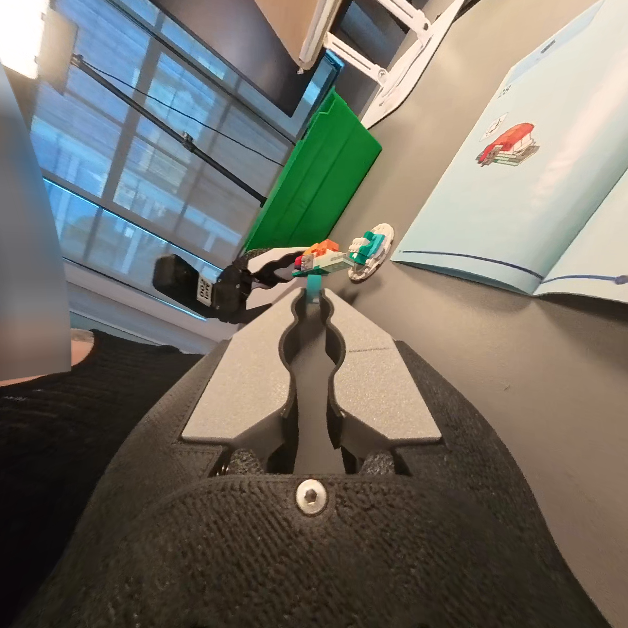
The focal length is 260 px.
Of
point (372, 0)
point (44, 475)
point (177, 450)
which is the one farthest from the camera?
point (372, 0)

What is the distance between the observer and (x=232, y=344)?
9.4 cm

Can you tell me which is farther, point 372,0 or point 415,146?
point 372,0

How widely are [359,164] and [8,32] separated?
0.970m

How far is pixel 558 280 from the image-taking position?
105 millimetres

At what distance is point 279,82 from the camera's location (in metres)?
1.226

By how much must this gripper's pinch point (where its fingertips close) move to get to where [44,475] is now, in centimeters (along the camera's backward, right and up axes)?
(-3.0, -18.7, -12.6)

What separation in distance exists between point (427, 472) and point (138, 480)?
0.205ft

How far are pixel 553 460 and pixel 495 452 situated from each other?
5.2 centimetres

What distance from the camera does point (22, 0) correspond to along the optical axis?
2.061 ft

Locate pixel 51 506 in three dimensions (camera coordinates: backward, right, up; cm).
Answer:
(-17.6, -17.5, -12.8)

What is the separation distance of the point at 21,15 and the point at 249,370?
1.154m

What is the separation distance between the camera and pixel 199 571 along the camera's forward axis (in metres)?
0.041

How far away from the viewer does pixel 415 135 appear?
311 mm

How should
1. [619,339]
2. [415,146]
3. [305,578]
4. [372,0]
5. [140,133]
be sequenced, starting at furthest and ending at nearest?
1. [140,133]
2. [372,0]
3. [415,146]
4. [619,339]
5. [305,578]

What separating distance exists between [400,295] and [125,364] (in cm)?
29.4

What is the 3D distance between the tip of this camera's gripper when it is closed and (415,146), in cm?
25.4

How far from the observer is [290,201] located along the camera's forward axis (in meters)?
0.388

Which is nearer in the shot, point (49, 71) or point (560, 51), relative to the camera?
point (560, 51)

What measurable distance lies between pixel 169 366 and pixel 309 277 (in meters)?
0.242

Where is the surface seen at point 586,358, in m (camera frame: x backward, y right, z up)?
(-0.094, 0.097, -0.016)

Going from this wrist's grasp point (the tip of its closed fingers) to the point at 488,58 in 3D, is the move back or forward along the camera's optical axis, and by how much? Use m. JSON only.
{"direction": "forward", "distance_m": 0.093}

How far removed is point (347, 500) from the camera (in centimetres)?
4.9

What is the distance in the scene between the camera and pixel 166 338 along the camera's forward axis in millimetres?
3140

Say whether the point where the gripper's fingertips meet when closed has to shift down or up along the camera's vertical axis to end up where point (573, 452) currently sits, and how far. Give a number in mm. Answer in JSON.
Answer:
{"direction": "down", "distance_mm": 59}

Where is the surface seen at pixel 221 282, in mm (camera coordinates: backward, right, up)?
(-357, -126, 42)

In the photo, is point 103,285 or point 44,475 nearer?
point 44,475
